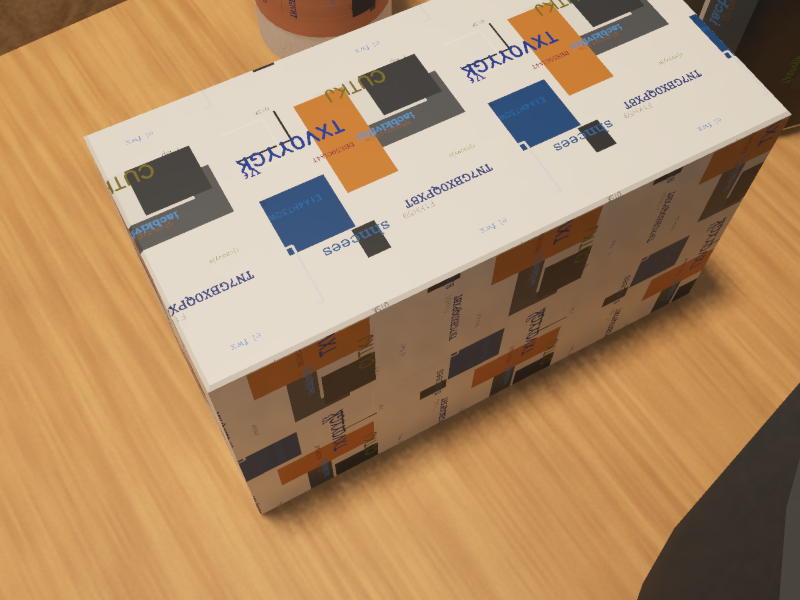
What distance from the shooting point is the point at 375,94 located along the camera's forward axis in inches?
7.92

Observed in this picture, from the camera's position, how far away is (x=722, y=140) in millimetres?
196

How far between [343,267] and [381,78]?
48 mm

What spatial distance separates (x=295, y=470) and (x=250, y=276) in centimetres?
6.4

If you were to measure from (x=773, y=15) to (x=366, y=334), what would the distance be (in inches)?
6.06

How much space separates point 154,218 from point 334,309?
0.041 meters

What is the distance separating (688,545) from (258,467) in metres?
0.093

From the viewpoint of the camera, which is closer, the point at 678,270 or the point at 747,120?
the point at 747,120

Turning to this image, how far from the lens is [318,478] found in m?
0.237

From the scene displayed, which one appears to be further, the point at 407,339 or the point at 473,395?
the point at 473,395

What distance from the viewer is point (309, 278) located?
0.179 m

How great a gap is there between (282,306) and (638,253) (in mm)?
92

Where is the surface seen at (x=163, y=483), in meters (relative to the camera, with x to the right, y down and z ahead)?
(-0.061, 0.047, 0.242)

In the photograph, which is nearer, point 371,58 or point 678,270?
point 371,58

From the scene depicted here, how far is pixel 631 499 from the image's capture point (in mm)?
241

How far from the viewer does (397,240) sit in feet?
0.602

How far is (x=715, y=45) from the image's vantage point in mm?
209

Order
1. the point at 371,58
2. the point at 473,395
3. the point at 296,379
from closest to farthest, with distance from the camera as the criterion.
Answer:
the point at 296,379, the point at 371,58, the point at 473,395

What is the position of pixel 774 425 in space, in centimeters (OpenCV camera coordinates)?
(6.4, 2.1, 15.9)

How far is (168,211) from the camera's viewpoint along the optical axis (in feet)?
0.611

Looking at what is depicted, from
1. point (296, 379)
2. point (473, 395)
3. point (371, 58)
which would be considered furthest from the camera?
point (473, 395)

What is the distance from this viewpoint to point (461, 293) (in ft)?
0.621

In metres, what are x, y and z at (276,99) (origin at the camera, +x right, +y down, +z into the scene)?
(-0.026, -0.043, 0.200)
